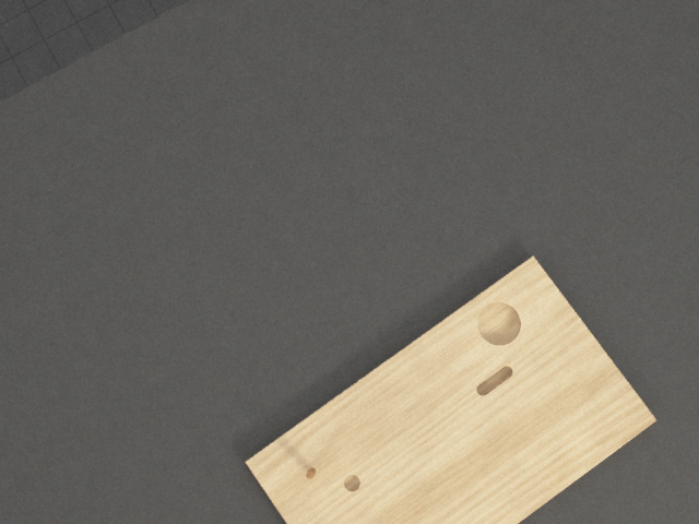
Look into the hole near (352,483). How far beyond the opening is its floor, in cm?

0.4

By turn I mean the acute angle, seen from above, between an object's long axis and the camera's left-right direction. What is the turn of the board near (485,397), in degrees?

35

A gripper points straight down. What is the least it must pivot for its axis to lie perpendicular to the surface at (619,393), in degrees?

0

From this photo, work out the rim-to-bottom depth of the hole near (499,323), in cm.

0.6

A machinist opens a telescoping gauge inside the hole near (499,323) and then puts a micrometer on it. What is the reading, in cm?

2.5

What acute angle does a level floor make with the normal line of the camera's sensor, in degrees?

81

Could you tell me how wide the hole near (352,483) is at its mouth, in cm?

0.9

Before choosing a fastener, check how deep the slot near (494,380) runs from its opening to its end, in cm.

0.7

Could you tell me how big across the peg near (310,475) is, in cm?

0.4

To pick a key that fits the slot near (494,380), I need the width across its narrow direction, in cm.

0.7

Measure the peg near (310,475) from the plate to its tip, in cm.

2.0

